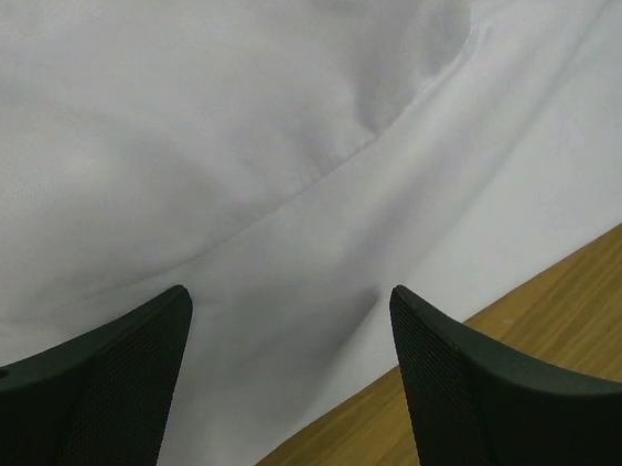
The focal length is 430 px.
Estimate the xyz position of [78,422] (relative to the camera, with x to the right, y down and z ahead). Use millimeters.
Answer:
(-43, 35, 78)

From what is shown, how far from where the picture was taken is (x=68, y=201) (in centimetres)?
13.0

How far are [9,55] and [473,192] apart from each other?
0.557 feet

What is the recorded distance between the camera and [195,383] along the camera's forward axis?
155 millimetres

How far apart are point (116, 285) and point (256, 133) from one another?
0.068 metres

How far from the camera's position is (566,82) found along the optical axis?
0.192 m

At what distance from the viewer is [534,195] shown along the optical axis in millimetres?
197

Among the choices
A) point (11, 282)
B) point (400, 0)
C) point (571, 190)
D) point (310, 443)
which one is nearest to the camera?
point (11, 282)

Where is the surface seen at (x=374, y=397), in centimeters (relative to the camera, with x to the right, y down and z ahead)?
(2.8, 7.2, 18.7)

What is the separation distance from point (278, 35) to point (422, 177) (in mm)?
73

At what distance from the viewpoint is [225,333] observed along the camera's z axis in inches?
6.04

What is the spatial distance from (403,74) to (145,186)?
0.098m

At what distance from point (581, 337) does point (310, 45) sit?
0.199 m

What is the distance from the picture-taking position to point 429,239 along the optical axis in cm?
17.4

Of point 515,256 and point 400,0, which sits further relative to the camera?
point 515,256

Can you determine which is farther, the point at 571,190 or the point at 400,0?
the point at 571,190

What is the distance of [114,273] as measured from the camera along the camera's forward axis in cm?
13.8

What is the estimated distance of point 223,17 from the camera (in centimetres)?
14.0

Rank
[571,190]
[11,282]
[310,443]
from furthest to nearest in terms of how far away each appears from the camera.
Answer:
1. [571,190]
2. [310,443]
3. [11,282]

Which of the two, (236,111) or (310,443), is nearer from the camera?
(236,111)

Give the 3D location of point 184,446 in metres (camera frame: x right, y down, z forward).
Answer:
(-0.047, 0.080, 0.158)

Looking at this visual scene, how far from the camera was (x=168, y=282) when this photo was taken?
145mm

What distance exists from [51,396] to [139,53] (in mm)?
104
